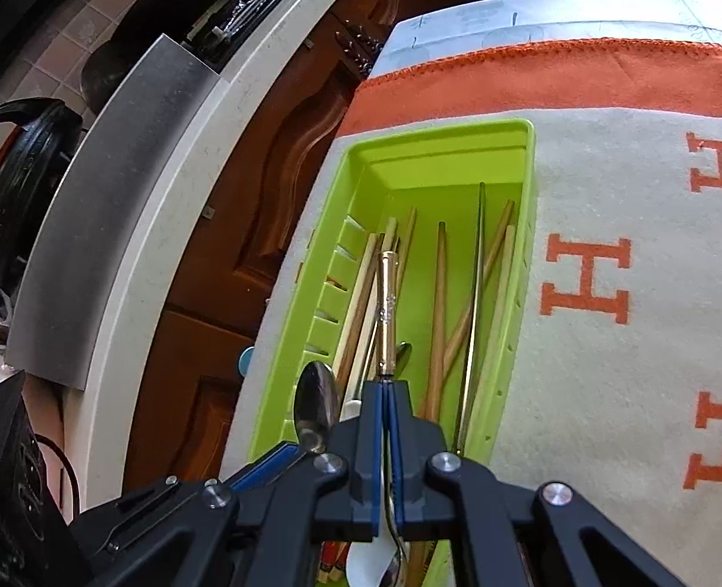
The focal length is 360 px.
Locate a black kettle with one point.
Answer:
(10, 186)

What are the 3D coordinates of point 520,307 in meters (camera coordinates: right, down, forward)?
(0.074, 0.007, 0.157)

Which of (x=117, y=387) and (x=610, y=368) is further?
(x=117, y=387)

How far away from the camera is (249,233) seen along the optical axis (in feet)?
1.176

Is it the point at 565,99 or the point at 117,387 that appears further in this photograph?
the point at 117,387

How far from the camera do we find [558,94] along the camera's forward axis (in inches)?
7.64

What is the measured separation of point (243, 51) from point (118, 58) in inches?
20.30

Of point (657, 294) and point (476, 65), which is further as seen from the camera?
point (476, 65)

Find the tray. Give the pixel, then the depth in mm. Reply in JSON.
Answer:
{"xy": [441, 138], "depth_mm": 184}

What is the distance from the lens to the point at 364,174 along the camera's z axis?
227 millimetres

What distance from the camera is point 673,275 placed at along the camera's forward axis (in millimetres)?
125

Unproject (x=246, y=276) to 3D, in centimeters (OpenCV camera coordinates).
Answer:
(-11.9, -1.7, 36.1)

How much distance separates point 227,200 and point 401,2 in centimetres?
48.0

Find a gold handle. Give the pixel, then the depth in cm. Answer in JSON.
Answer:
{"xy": [388, 298], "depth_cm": 13.5}

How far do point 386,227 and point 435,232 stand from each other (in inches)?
1.31

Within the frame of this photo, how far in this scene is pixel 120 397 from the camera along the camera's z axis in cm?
24.4

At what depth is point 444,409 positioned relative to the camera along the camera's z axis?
172 millimetres

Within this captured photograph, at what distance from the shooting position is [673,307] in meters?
0.121

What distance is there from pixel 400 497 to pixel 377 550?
11.8 centimetres

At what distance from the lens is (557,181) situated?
0.583 ft
